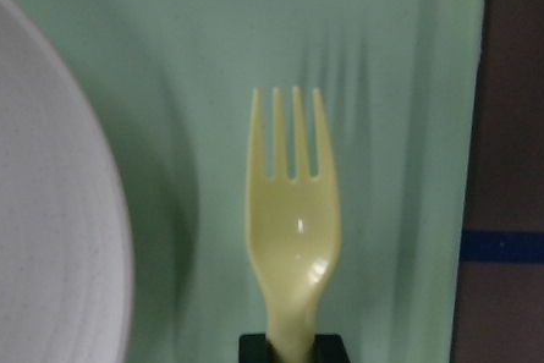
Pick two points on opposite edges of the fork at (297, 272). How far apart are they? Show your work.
True span ≈ 2.0 cm
Opposite edges: (256, 272), (331, 272)
Span in the image = 331 - 256 = 75 px
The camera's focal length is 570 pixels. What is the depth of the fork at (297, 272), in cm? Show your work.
Depth = focal length · true span / span in the image = 570 · 2.0 / 75 = 15.2 cm
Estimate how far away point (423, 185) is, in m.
0.17
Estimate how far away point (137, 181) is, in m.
0.18
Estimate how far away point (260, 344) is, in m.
0.14
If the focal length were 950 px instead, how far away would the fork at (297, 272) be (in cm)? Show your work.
Depth = focal length · true span / span in the image = 950 · 2.0 / 75 = 25.3 cm
